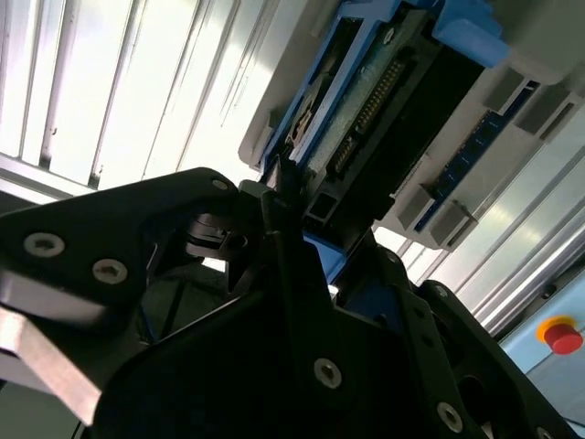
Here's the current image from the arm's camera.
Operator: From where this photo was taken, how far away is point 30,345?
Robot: 6.2 centimetres.
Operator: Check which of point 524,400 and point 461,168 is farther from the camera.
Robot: Point 461,168 is more distant.
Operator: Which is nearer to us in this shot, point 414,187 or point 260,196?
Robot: Pretty sure it's point 260,196.
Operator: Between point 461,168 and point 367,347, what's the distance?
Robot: roughly 23.7 centimetres
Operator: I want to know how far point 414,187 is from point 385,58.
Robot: Just about 21.1 centimetres.
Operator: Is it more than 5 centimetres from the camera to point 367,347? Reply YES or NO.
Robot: YES.
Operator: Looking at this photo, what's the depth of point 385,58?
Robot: The depth is 10.6 centimetres.
